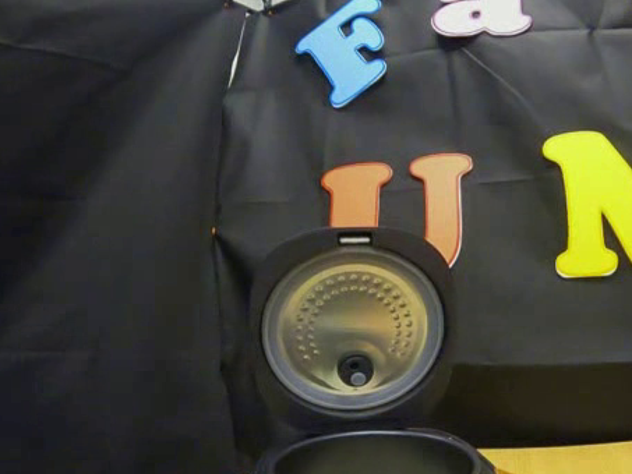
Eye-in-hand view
Which is closer: pixel (215, 292), pixel (110, 404)? -> Pixel (110, 404)
Report the depth value at pixel (509, 20). Measure in metres. -> 0.763 m
Verify: pixel (221, 272) has smaller depth from the camera than pixel (59, 307). -> No
How far into the scene is pixel (408, 176), counting from the camera in metres? -> 0.841 m
Tell me how far it is between pixel (43, 234) and pixel (110, 404). Measure in metres. -> 0.418 m
